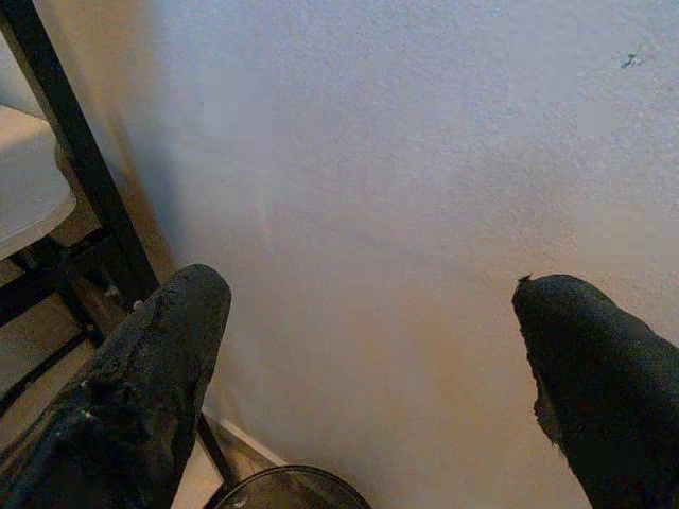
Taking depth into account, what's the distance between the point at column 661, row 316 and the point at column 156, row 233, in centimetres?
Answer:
About 45.7 centimetres.
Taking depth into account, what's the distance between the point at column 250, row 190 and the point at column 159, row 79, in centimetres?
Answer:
About 10.4 centimetres.
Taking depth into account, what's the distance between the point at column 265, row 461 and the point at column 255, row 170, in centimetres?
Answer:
About 64.7 centimetres.
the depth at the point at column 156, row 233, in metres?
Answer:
About 0.487 metres.
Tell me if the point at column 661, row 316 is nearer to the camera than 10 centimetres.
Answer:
No.
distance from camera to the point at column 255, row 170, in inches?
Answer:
About 12.8 inches.
